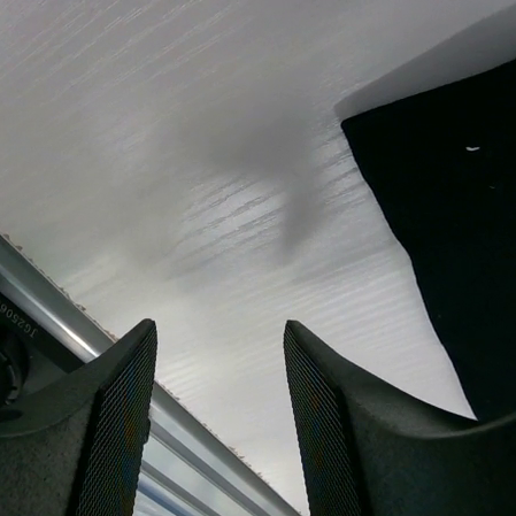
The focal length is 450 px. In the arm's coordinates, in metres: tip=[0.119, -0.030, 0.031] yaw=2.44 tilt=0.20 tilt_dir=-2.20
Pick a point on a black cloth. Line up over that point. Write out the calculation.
Black cloth: pixel (476, 164)
Going straight down, the gripper lands at: (220, 285)
Offset right in the picture ≈ 0.075 m
Offset up in the picture ≈ 0.053 m
Picture right, in the arm's axes = (cos(yaw), sin(yaw)) = (cos(2.44), sin(2.44)) = (-0.764, 0.645)
Picture up, in the arm's axes = (-sin(yaw), cos(yaw)) = (-0.645, -0.764)
Move = offset right · picture right + offset up · picture up = 0.075 · (-0.764, 0.645) + 0.053 · (-0.645, -0.764) = (-0.091, 0.008) m
Goal = tip + move = (0.119, -0.030) + (-0.091, 0.008) = (0.028, -0.022) m
Length of the move = √((-0.091)² + 0.008²) = 0.091 m
Lined up before moving (within 0.02 m)? 0.091 ≥ 0.02, so no
